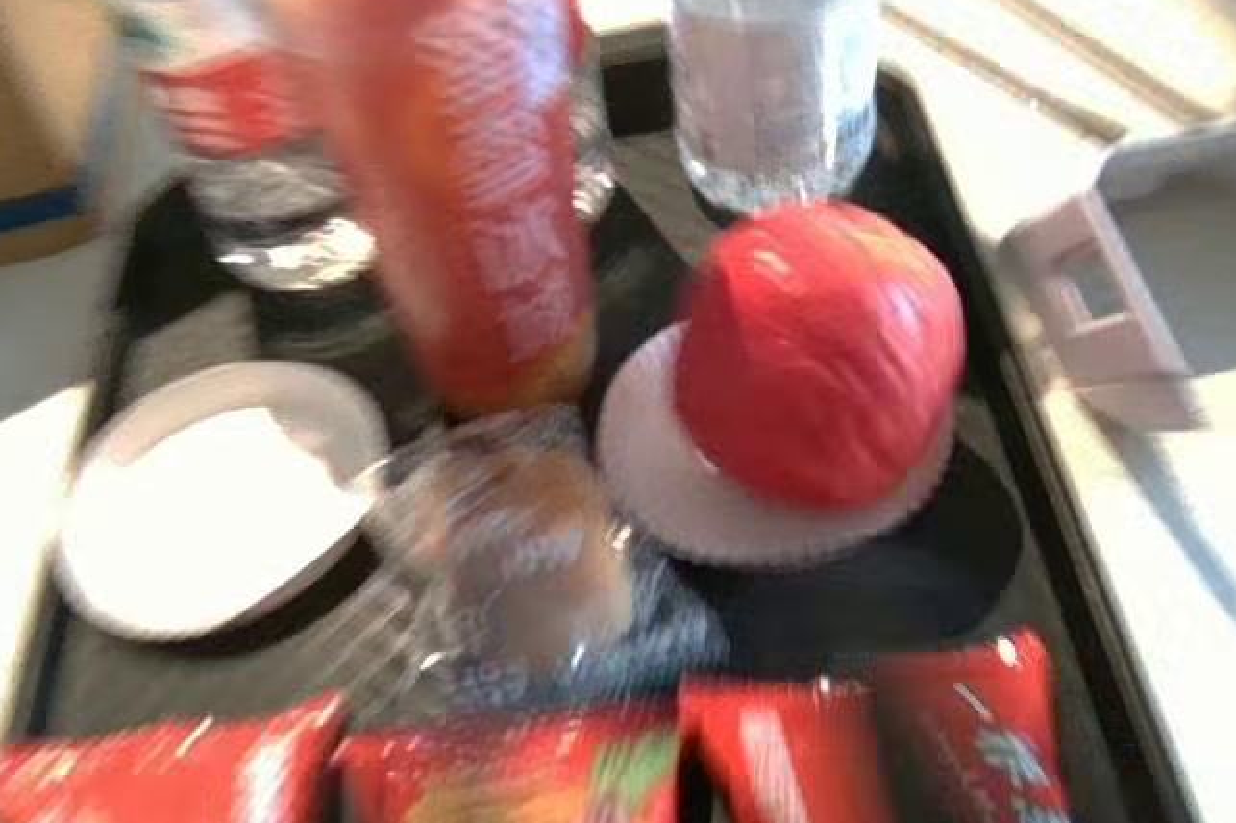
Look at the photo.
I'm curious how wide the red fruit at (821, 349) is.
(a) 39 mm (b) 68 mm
b

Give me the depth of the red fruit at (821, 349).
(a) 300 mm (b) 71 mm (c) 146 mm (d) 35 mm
a

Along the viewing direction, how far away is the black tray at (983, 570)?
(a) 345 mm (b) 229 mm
a

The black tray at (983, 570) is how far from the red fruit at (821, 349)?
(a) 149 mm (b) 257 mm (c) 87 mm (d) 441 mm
c

